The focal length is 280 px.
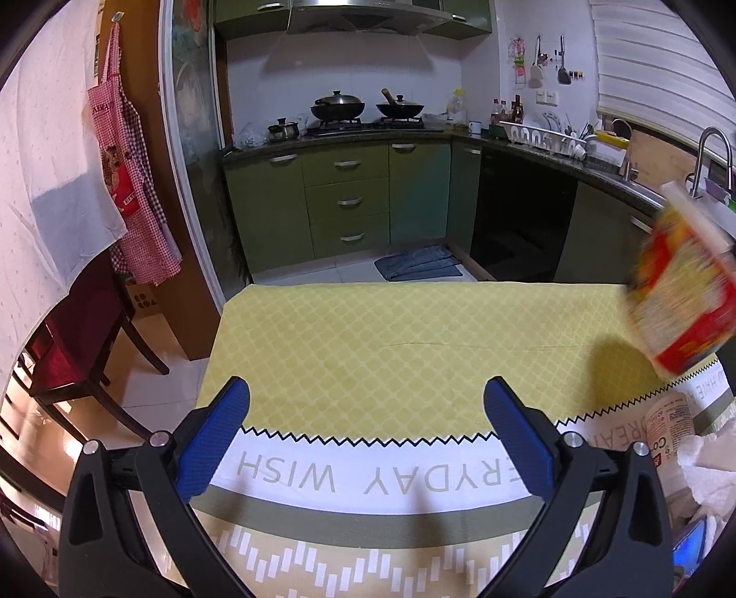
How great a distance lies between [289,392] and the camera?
7.84 inches

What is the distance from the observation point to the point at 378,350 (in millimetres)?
222

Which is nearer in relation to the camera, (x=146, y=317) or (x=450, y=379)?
(x=450, y=379)

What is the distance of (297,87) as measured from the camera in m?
1.425

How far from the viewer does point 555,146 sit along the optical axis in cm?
98.0

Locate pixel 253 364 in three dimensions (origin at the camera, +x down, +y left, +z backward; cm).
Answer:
(5.2, 9.2, -21.7)

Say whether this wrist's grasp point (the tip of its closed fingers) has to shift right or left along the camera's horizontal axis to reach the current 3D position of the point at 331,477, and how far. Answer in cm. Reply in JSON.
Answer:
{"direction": "left", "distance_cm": 2.1}

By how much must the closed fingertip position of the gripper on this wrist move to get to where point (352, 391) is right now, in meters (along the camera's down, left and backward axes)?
(0.031, 0.009, -0.069)

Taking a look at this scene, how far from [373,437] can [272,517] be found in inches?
3.42

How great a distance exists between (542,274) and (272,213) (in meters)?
1.370

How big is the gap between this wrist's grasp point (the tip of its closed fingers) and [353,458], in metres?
0.073

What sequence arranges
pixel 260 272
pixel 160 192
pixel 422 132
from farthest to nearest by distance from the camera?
pixel 260 272 → pixel 422 132 → pixel 160 192

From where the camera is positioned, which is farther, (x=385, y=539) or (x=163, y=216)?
(x=163, y=216)

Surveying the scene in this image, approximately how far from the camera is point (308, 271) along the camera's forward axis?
1.684 meters

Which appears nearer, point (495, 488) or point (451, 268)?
point (495, 488)

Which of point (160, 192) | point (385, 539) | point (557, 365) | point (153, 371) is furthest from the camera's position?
point (153, 371)

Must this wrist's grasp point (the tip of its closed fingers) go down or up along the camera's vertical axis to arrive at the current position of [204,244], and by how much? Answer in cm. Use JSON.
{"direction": "up", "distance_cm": 23.3}

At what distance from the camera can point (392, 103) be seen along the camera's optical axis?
1348 mm

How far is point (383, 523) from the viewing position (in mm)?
126

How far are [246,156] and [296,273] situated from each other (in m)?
0.755

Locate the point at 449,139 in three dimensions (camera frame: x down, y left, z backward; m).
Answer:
(-0.946, -0.490, -1.403)

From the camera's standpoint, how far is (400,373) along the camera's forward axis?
0.678ft

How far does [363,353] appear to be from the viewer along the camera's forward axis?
22.1cm

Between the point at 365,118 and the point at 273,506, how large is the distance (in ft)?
6.839

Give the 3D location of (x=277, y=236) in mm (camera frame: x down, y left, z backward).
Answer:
(-364, 489, -1495)

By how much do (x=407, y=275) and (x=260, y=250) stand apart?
868 mm

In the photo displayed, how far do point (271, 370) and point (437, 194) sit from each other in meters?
1.638
